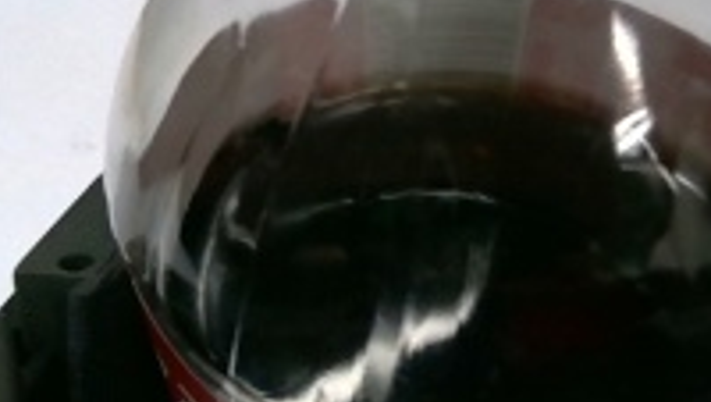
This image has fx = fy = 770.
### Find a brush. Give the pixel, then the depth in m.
I can't answer that: there isn't a brush in the photo.

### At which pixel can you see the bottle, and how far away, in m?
(495, 286), 0.062 m

